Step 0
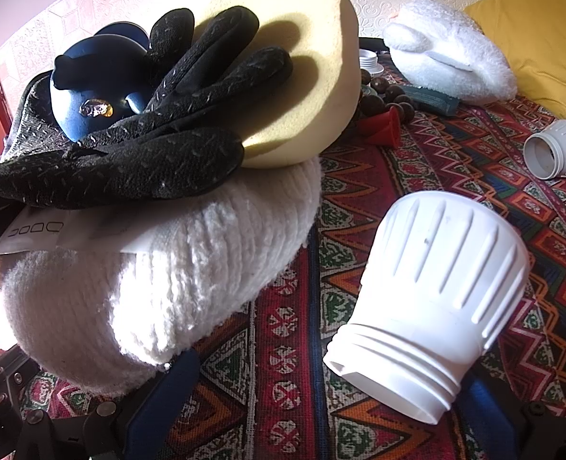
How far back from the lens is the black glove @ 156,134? 8.0 cm
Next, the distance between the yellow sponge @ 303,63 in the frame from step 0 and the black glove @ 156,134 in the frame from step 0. 5.2 cm
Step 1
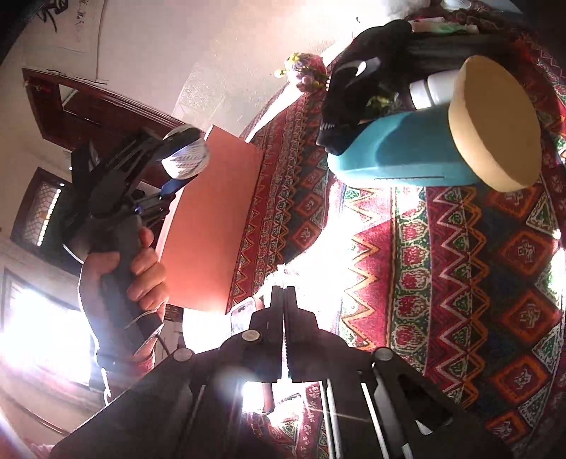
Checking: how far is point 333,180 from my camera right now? 23.1 cm
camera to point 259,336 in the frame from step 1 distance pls 7.9 cm
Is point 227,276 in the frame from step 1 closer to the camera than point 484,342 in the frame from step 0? no
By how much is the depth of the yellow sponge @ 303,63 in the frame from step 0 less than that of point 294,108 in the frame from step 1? 31.6 cm
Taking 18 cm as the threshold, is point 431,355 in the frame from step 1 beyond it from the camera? no
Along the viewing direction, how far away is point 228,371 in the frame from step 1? 6.2 cm
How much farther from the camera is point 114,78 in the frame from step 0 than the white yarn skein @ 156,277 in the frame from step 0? 3.2 cm
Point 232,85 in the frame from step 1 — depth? 69.6 cm
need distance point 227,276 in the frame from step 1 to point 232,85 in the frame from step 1 72.8 cm
